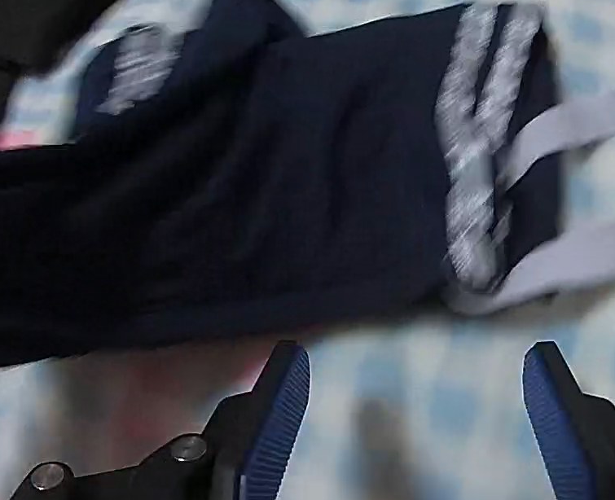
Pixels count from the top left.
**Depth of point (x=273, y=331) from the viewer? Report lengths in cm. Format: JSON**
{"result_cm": 15.8}

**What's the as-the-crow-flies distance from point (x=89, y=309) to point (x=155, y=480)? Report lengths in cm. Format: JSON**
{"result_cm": 9.6}

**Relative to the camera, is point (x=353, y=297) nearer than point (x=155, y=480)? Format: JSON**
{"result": false}

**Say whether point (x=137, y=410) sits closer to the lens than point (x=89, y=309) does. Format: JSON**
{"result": false}

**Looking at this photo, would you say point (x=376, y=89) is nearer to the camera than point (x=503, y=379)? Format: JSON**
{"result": false}

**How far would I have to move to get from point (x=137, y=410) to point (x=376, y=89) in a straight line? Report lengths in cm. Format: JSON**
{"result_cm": 14.8}

